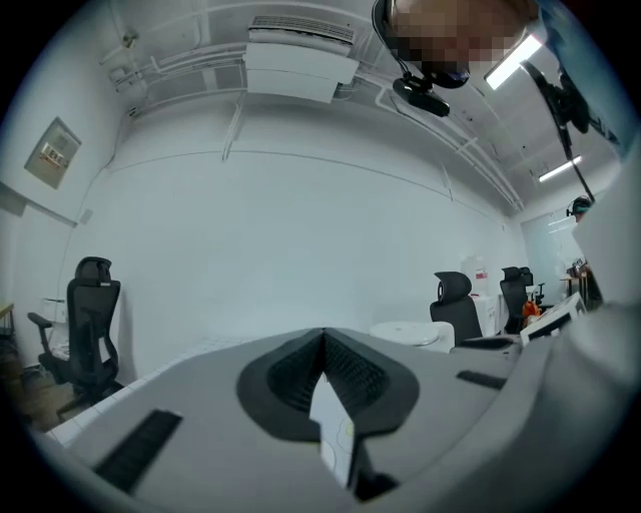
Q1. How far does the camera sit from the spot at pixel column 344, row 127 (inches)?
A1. 53.4 in or so.

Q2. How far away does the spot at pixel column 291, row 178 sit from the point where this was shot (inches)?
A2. Roughly 41.3 in from the viewpoint.

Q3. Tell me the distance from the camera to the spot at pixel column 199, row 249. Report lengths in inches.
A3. Roughly 31.5 in from the viewpoint.

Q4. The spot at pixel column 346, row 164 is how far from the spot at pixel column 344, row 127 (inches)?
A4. Around 24.3 in, point to point.

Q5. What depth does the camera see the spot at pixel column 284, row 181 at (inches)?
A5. Depth: 40.6 in.

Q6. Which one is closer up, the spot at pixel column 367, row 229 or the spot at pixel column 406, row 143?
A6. Going with the spot at pixel column 367, row 229.

